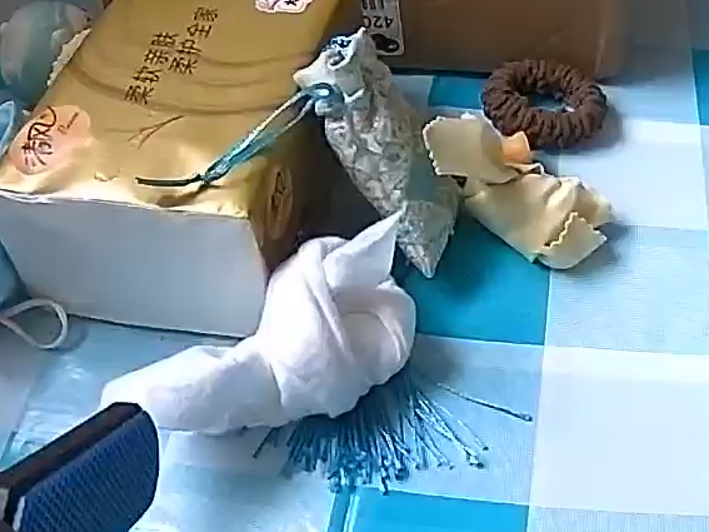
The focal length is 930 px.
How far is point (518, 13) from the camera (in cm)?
36.5
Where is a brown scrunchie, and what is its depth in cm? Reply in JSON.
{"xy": [543, 102], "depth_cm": 38.0}
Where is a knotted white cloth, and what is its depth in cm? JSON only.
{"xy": [316, 332], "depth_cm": 25.6}
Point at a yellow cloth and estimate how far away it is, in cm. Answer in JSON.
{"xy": [519, 183], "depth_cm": 31.1}
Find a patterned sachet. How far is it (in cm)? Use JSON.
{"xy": [388, 165], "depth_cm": 29.3}
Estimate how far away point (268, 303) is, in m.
0.265
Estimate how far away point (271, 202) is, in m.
0.273
